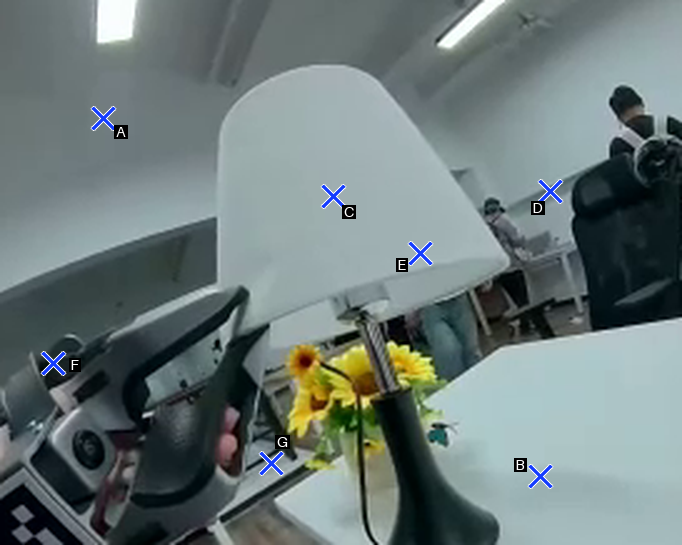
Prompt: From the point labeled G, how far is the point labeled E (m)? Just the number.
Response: 3.13

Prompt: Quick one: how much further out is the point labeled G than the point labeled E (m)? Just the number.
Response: 2.64

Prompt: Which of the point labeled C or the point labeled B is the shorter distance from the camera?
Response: point labeled C

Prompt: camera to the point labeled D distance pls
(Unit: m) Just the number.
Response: 3.78

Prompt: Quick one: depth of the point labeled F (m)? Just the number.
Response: 0.20

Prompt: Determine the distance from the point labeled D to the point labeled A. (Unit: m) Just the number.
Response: 4.18

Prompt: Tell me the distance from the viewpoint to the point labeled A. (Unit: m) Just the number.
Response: 2.87

